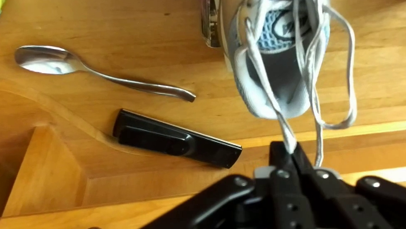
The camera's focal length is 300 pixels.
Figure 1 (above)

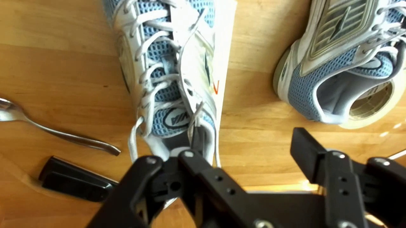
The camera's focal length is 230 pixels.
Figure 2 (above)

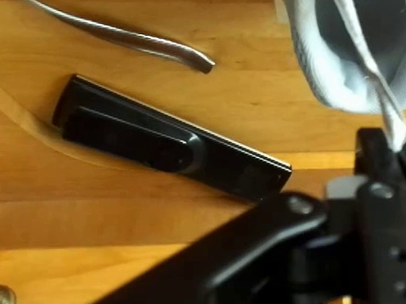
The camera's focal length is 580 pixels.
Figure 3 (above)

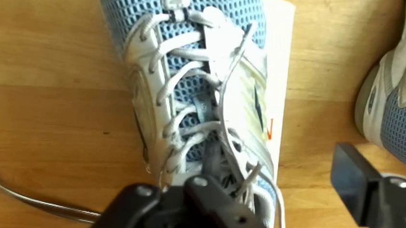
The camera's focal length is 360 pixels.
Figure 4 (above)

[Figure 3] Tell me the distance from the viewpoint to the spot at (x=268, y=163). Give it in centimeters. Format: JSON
{"value_cm": 48.4}
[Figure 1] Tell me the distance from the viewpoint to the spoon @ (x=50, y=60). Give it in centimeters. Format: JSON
{"value_cm": 35.4}
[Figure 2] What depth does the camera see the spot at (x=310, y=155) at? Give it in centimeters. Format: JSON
{"value_cm": 13.9}
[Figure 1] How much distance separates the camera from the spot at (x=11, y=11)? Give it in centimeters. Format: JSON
{"value_cm": 32.8}
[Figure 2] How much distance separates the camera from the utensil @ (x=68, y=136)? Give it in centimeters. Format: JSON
{"value_cm": 35.7}
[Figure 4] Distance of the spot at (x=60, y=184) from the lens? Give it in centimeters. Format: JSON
{"value_cm": 36.6}
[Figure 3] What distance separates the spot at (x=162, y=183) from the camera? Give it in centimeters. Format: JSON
{"value_cm": 52.6}
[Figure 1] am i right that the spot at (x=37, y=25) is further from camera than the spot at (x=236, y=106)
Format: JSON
{"value": false}
